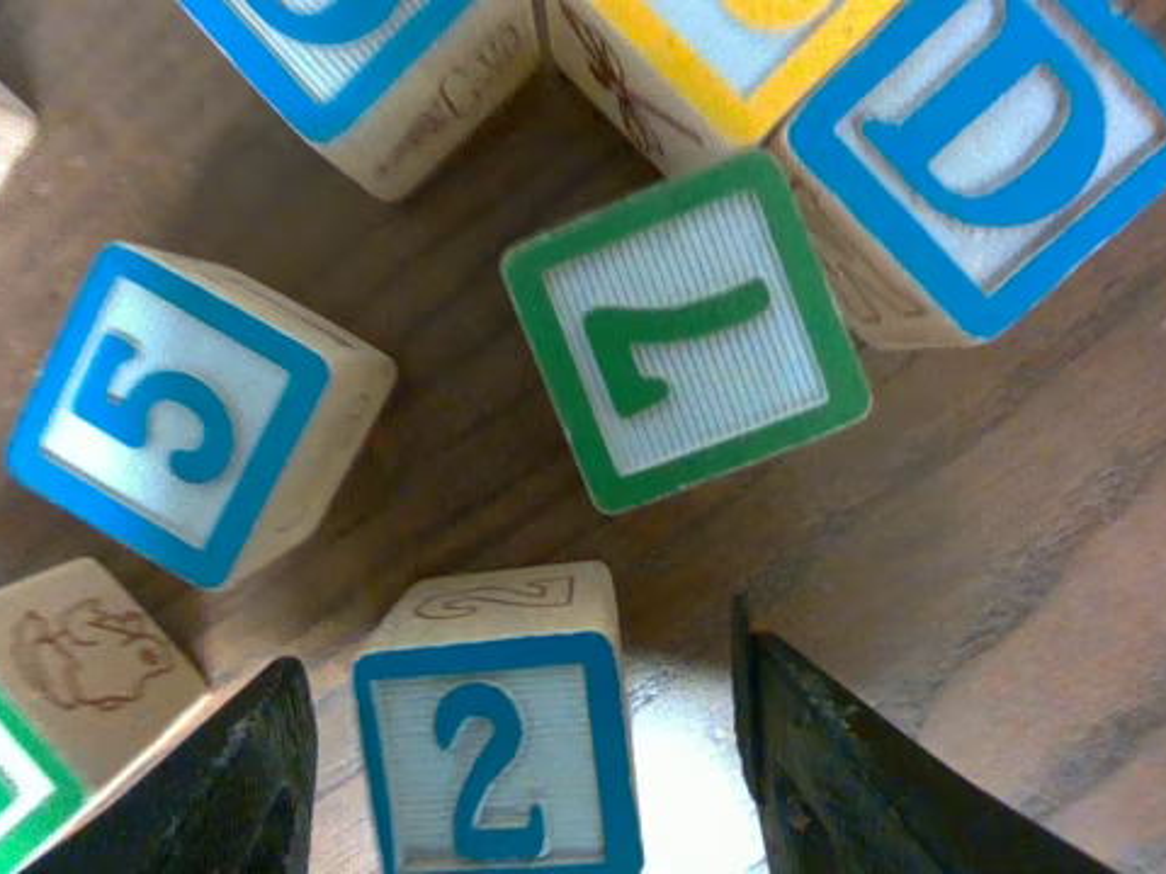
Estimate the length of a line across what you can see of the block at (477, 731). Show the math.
Actual size ≈ 2.9 cm
Endpoints: (363, 743), (624, 716)
Size in pixels = √((624 − 363)² + (743 − 716)²) = 262 px
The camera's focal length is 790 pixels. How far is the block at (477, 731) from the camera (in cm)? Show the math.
Distance from the camera = focal length × actual size ÷ size in pixels = 790 × 2.9 ÷ 262 = 8.7 cm
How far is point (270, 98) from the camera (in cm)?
8.4
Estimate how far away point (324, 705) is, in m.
0.120
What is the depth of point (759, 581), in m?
0.113
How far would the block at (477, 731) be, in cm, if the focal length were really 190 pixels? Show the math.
Distance from the camera = focal length × actual size ÷ size in pixels = 190 × 2.9 ÷ 262 = 2.1 cm
